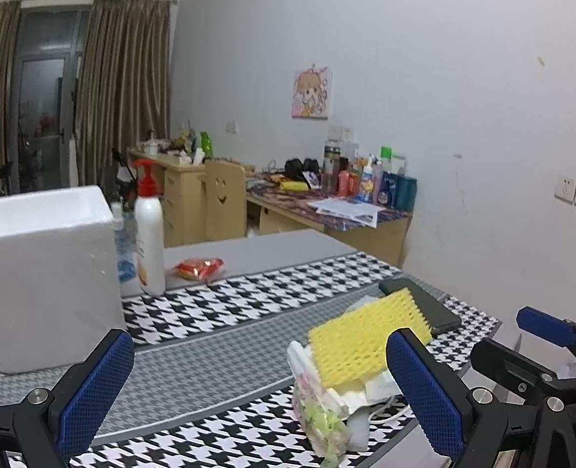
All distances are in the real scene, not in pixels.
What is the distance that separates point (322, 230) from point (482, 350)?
0.80 meters

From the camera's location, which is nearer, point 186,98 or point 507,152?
point 507,152

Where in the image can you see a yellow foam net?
(365, 337)

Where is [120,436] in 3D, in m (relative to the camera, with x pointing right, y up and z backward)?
(-0.142, -0.177, -0.193)

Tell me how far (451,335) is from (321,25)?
68.55 inches

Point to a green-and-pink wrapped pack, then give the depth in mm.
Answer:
[318, 412], 212 mm

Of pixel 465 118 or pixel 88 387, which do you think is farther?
pixel 465 118

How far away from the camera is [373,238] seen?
109.5 cm

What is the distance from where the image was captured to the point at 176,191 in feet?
6.35

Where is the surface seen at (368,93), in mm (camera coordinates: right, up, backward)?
(407, 688, -1357)

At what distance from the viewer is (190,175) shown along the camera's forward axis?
73.48 inches

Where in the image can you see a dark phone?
(420, 302)

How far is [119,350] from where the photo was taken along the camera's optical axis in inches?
3.48

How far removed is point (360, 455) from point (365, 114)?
57.05 inches

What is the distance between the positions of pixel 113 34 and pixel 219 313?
3929 millimetres

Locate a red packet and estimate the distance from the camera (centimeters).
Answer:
(200,268), 48.4 centimeters

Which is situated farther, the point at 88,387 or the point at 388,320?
the point at 388,320

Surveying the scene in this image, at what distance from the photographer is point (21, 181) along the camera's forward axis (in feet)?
8.65

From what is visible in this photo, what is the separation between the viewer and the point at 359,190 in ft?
4.42

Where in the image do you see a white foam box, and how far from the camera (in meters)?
(41, 270), 0.210 meters

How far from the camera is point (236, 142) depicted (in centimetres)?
233.0

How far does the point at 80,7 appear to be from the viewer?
230.2 centimetres

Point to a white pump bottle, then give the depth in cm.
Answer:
[150, 238], 39.2 cm
